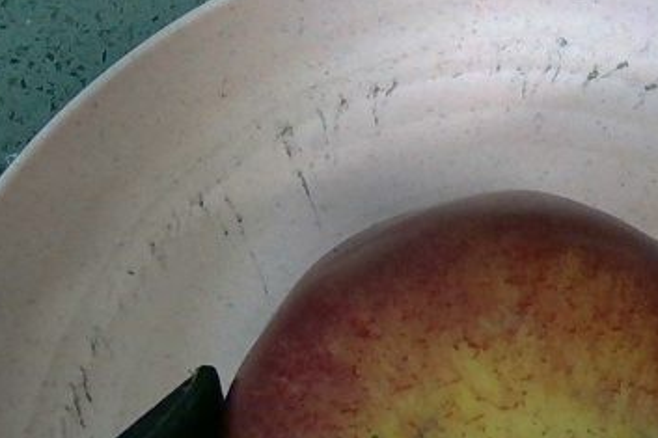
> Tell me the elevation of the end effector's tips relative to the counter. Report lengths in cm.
Roughly 4.5 centimetres.
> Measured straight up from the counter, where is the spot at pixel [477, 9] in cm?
Roughly 1.8 centimetres.
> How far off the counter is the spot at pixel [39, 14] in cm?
Roughly 0.0 centimetres.
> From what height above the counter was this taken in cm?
Roughly 14.8 centimetres.
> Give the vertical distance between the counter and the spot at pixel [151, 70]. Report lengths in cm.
Roughly 2.6 centimetres.
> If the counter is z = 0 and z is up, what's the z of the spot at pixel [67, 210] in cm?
Roughly 1.9 centimetres.
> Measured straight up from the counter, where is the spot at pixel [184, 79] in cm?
Roughly 2.2 centimetres.
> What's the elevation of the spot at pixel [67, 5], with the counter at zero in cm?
Roughly 0.0 centimetres.
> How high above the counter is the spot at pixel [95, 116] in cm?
Roughly 2.6 centimetres.
